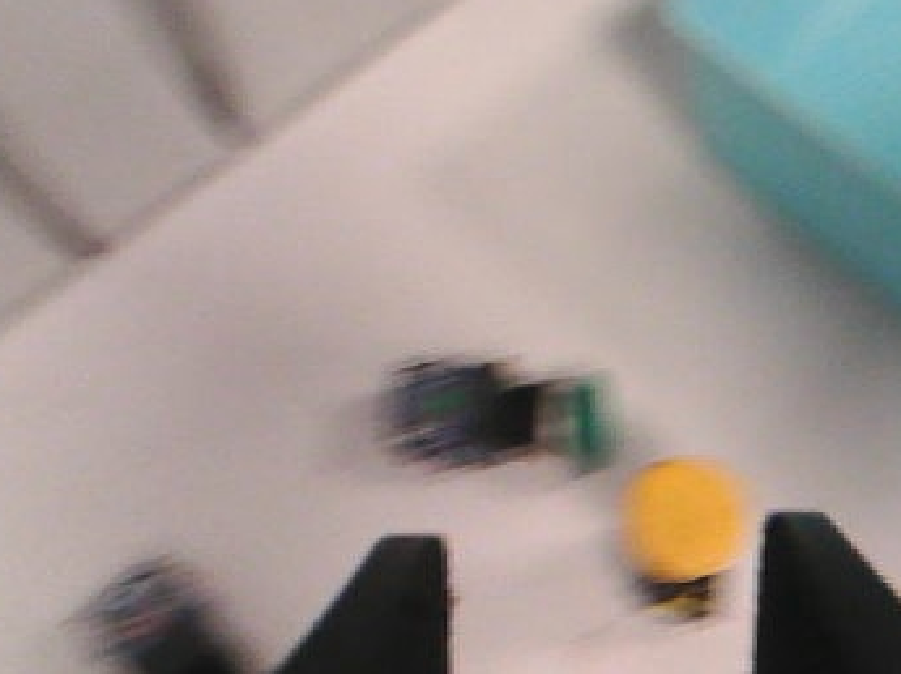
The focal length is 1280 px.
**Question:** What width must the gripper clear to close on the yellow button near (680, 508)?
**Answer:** Around 3.6cm.

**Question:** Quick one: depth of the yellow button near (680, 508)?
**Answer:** Around 39.7cm.

